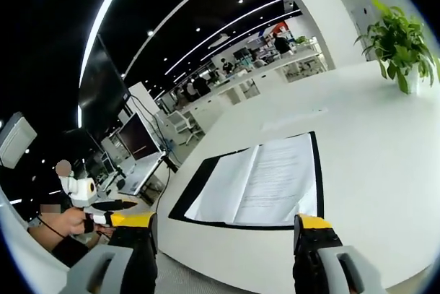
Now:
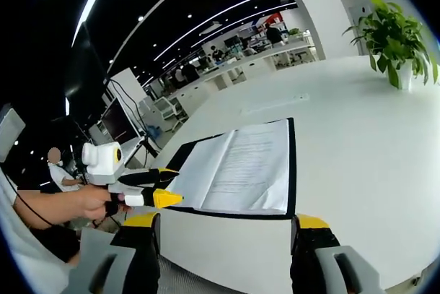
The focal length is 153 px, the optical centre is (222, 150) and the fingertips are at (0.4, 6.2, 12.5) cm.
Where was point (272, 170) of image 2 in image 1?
[300, 184]
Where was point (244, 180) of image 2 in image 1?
[275, 194]
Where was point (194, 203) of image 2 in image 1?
[225, 217]
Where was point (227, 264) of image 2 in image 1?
[263, 273]
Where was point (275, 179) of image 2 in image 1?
[305, 192]
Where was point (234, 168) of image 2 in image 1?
[264, 183]
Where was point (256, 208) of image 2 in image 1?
[289, 220]
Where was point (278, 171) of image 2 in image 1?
[307, 184]
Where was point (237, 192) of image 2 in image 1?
[269, 206]
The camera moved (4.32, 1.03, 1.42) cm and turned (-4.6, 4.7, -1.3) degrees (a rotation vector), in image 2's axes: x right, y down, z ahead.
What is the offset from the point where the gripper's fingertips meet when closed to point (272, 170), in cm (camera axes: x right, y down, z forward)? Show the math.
Same point in image 1: (300, 184)
Lens distortion: too large to triangulate
Depth by eye ~ 30.7 cm
Right of the camera ~ 10.4 cm
Down from the camera ~ 4.2 cm
From the fingertips = (right, down, depth) - fingertips = (10.4, 4.2, 30.7) - (0.4, 6.2, 12.5) = (10.0, -2.0, 18.2) cm
If I closed now, would that point be between the fingertips? no
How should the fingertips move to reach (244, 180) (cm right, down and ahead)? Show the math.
Same point in image 1: (275, 194)
Lens distortion: too large to triangulate
Depth by eye ~ 32.5 cm
Right of the camera ~ 4.8 cm
Down from the camera ~ 6.6 cm
From the fingertips = (right, down, depth) - fingertips = (4.8, 6.6, 32.5) - (0.4, 6.2, 12.5) = (4.4, 0.4, 20.0) cm
If I closed now, would that point be between the fingertips? no
